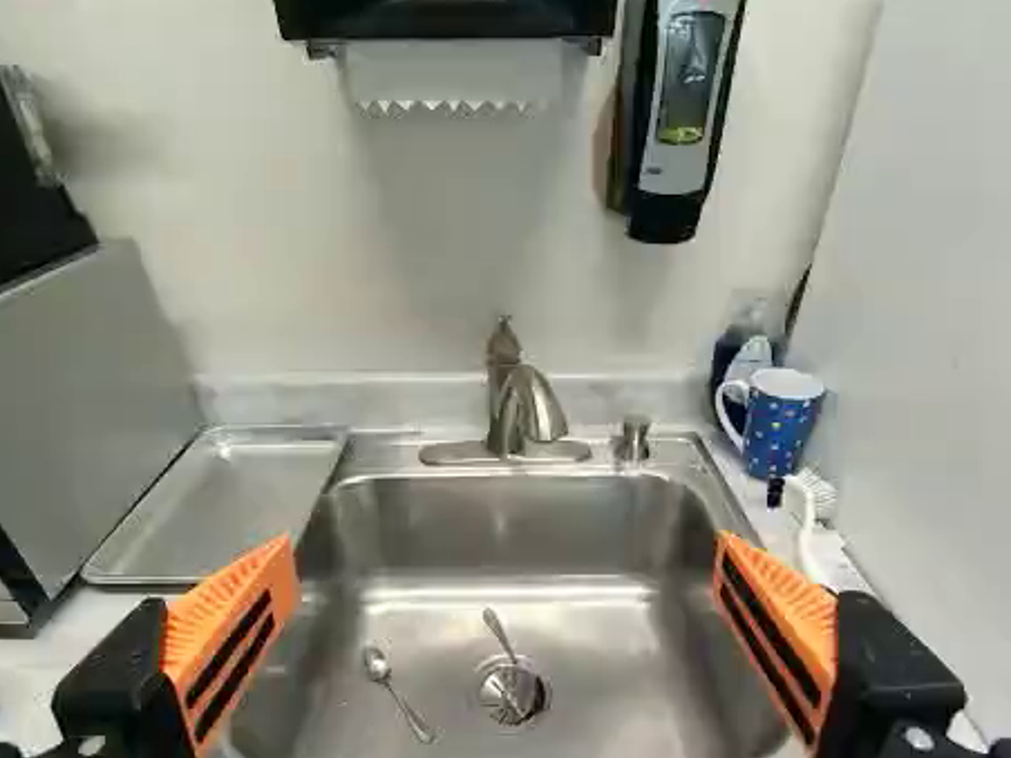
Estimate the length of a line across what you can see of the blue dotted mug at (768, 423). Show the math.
True size ~ 11.7 cm
Edges: (730, 436), (819, 407)
Size in the image = sqrt((819 - 730)**2 + (436 - 407)**2) = 94 px
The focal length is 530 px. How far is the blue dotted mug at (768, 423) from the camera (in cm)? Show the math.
Depth = focal length * true size / size in the image = 530 * 11.7 / 94 = 66.0 cm
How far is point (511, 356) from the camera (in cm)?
67.6
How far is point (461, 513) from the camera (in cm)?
74.9
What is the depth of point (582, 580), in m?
0.779
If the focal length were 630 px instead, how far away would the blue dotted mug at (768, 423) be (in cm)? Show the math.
Depth = focal length * true size / size in the image = 630 * 11.7 / 94 = 78.4 cm
